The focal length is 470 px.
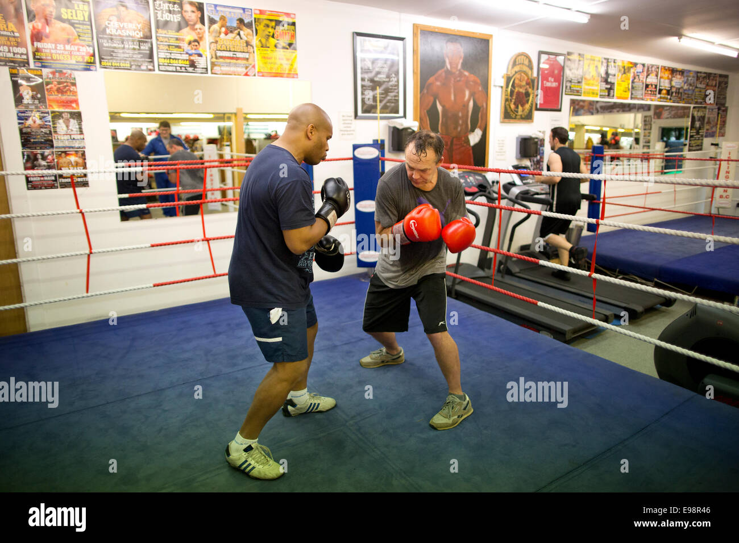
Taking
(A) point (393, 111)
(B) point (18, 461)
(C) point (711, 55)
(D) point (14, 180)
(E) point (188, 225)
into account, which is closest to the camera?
(B) point (18, 461)

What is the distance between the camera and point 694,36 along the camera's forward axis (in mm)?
5824

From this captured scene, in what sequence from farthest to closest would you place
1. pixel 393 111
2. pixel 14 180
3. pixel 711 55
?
pixel 711 55 > pixel 393 111 > pixel 14 180

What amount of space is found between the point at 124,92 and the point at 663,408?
3767 millimetres

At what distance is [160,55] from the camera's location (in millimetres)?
3383

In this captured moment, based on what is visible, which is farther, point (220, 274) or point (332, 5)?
point (332, 5)

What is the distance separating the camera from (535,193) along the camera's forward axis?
457 centimetres

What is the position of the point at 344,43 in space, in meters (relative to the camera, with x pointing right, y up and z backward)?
(-0.22, 2.03, -4.18)

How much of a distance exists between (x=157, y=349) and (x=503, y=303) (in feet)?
8.25

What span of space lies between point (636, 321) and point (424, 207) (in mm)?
2840

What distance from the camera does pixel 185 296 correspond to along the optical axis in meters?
3.75

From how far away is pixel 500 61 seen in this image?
5.26m

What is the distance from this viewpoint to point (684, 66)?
7.66m

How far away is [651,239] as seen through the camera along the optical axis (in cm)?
577

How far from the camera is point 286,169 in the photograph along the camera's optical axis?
1.50 meters

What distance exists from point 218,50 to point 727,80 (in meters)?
9.33

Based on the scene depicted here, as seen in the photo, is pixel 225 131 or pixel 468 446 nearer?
pixel 468 446

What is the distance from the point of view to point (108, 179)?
132 inches

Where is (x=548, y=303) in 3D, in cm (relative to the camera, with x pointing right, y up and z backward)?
(143, -25, -374)

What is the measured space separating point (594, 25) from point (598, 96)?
56.9 inches

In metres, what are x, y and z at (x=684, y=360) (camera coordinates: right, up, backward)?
(1.56, -0.44, -2.32)

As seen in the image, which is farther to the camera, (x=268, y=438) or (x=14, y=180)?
(x=14, y=180)

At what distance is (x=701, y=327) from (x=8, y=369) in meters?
3.61
